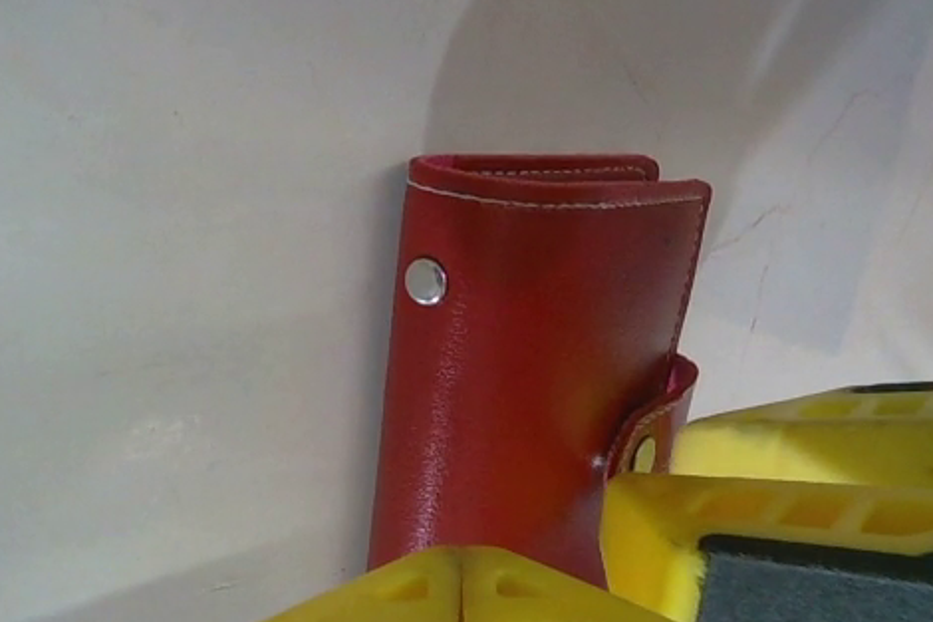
The red cover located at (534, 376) is the target. How far do I shift sideways and vertically to align? Answer in a sentence. Pointing the fingers straight at the red cover calls for a shift of 1.1 centimeters right and 0.9 centimeters up.
tcp to the red cover along the approach axis, how far
Answer in a sentence. The red cover lies ahead of the gripper tips, along the gripper axis, by 3.4 centimeters.
